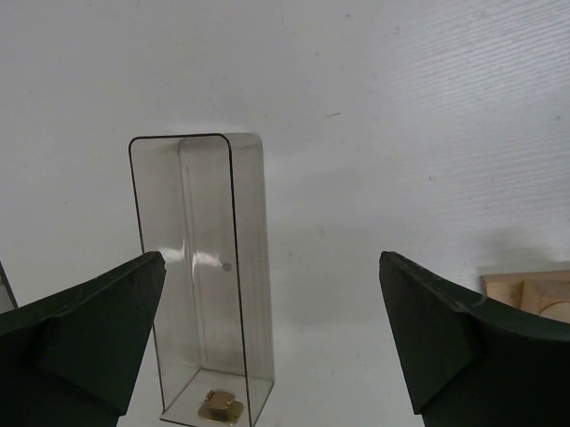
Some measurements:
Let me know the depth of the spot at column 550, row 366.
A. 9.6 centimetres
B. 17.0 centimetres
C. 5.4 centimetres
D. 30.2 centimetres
C. 5.4 centimetres
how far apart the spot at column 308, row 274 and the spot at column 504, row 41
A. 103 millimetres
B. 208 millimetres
B. 208 millimetres
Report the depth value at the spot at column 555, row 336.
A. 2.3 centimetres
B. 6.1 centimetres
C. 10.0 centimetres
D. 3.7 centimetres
B. 6.1 centimetres
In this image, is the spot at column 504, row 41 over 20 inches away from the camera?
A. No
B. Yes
A. No
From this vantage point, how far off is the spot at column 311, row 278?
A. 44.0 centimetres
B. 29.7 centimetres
B. 29.7 centimetres
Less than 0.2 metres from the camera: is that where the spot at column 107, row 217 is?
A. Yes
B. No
B. No
